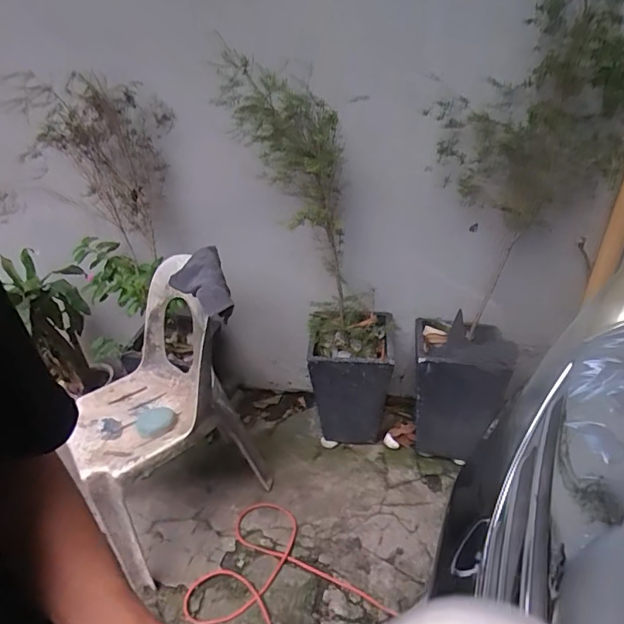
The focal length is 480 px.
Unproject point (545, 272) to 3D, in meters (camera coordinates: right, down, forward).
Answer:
(0.774, -0.130, 1.585)

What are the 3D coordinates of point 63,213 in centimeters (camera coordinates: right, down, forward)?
(-88.9, -35.4, 171.3)

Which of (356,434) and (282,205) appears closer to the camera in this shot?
(282,205)

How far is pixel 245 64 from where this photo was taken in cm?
138.9

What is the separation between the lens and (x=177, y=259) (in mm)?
1615

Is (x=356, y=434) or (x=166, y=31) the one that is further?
(x=356, y=434)

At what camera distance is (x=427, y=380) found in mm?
1626

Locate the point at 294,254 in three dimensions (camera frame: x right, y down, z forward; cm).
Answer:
(-5.9, -19.7, 163.3)

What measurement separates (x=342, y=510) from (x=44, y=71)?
166.8 centimetres

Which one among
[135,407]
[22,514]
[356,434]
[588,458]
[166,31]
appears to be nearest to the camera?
[22,514]

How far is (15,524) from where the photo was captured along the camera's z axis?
0.31m

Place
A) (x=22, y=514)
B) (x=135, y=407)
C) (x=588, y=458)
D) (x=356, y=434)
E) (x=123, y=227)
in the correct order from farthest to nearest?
1. (x=356, y=434)
2. (x=123, y=227)
3. (x=135, y=407)
4. (x=588, y=458)
5. (x=22, y=514)

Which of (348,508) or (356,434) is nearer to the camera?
(348,508)

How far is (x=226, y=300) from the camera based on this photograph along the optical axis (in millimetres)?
1303

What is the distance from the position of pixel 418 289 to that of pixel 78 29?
1.33 metres

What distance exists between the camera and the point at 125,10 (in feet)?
4.11

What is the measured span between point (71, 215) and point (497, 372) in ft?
5.13

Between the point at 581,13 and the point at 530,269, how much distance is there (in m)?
0.73

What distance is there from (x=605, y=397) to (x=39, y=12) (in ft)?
5.10

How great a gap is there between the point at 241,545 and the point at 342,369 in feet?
2.11

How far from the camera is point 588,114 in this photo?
122.5cm

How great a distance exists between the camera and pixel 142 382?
1644 mm

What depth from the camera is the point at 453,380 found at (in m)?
1.59
